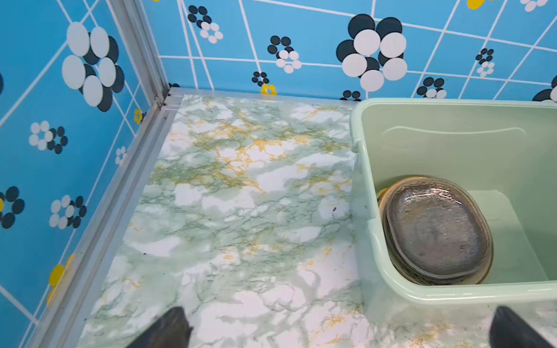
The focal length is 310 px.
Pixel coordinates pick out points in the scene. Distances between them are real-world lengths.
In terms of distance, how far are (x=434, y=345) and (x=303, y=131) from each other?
16.15 inches

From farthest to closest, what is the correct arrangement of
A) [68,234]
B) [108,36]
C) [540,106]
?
1. [108,36]
2. [68,234]
3. [540,106]

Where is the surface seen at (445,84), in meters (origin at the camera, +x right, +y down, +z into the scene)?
(0.391, -0.196, 0.652)

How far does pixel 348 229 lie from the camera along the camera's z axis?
513 millimetres

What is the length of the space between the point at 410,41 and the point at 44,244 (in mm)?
688

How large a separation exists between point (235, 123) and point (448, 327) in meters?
0.502

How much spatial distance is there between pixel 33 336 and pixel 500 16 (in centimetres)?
89.8

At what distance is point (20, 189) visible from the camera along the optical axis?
1.500ft

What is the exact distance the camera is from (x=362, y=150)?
1.182 feet

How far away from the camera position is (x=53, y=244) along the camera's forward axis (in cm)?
52.1

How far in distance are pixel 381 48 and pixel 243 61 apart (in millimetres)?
297

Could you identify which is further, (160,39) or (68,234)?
(160,39)

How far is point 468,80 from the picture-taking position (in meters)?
0.638

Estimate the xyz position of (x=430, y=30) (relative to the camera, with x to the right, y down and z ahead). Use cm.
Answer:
(31.0, -27.5, 56.6)

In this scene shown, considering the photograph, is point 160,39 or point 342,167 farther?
point 160,39

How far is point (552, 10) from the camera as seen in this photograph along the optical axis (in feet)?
1.640

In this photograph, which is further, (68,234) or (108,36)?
(108,36)

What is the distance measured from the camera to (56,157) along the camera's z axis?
508mm

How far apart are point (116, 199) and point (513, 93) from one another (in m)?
0.861

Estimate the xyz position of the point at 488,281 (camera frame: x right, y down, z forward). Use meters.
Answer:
(0.330, 0.160, 0.449)

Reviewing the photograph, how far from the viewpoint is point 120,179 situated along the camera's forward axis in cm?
63.7

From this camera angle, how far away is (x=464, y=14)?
0.532 meters

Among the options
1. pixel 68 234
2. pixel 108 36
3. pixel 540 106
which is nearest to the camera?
pixel 540 106
